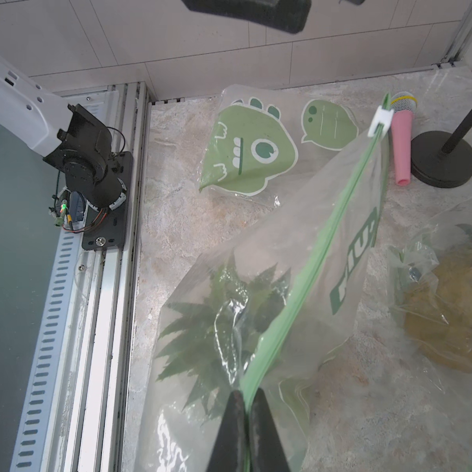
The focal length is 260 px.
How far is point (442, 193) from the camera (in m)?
0.466
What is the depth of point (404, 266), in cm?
31.2
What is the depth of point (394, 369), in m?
0.358
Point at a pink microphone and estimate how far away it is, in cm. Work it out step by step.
Position in the image: (403, 100)
Opposite edges: (402, 185), (404, 92)
Span in pixels = sqrt((404 - 402)**2 + (185 - 92)**2) = 93 px
Physical span ~ 16.7 cm
Depth = focal length * physical span / span in pixels = 260 * 16.7 / 93 = 46.7 cm
